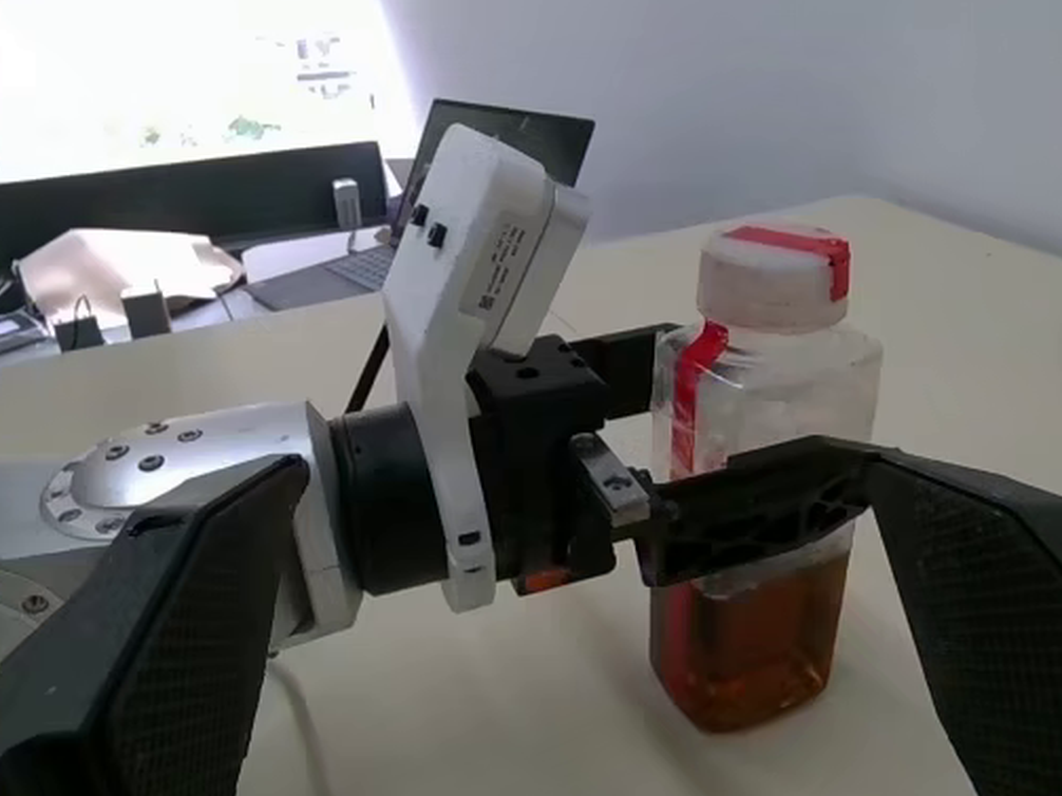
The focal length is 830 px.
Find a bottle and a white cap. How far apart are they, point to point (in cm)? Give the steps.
Bottle: pixel (769, 370), depth ~ 22.6 cm
White cap: pixel (773, 275), depth ~ 22.1 cm
Gap across the image ~ 2.5 cm
Depth gap = 22.6 - 22.1 = 0.5 cm
Straight-line distance = sqrt(gap across the image**2 + depth gap**2) = sqrt(2.5**2 + 0.5**2) = 2.5 cm
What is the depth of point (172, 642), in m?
0.066
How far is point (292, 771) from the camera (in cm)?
26.7
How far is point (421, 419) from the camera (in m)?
0.195
